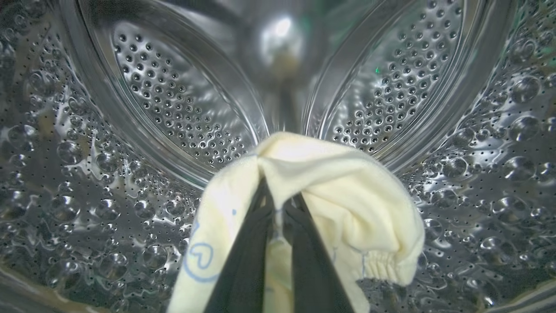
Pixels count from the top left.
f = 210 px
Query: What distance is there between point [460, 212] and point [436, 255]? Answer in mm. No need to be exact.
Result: Approx. 53 millimeters.
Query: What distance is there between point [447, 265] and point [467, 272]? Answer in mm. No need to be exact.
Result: Approx. 17 millimeters.
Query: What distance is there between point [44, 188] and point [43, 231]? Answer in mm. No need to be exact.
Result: Approx. 40 millimeters.
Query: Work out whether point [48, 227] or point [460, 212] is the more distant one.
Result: Point [460, 212].
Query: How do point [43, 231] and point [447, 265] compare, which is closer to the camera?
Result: Point [43, 231].
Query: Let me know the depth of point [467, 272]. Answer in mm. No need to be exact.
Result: Approx. 192 millimeters.
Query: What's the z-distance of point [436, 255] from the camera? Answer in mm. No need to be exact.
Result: Approx. 216 millimeters.
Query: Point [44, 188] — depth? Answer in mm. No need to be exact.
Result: Approx. 187 millimeters.
